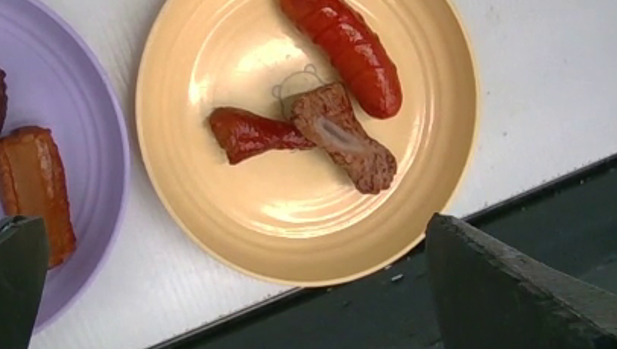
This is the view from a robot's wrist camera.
Any idea how far the red sausage at <338, 47> is from point <172, 232>? Reply in plain English.
Answer: That's roughly 13.9 cm.
Point <107, 337> and point <319, 158>: distance? Reply in plain English.
Answer: Best guess: 15.9 cm.
how far away is the red sausage at <338, 47> from the camera in this shot
Reply in plain English.
Answer: Roughly 36.3 cm.
Of point <96, 343> and point <18, 299>, which sits deeper in the scene? Reply in plain English.
Answer: Point <96, 343> is further.
From where the camera is, is point <105, 73> the more distant one compared to point <318, 49>?
Answer: no
What's the camera's distance to point <172, 232>? Reply in plain English.
Answer: Roughly 37.1 cm.
